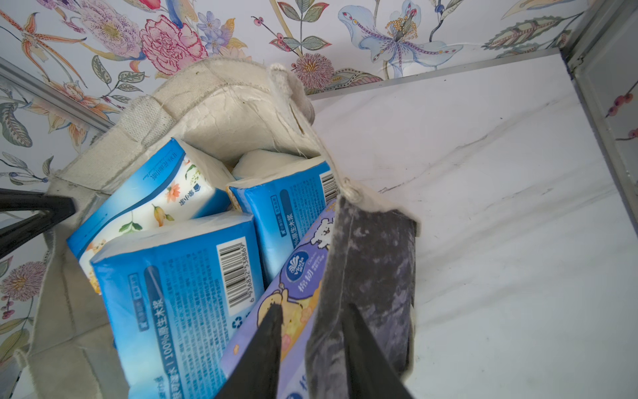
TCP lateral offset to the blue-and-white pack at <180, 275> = left 0.080 meters
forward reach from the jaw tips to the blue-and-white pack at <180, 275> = 0.036 meters
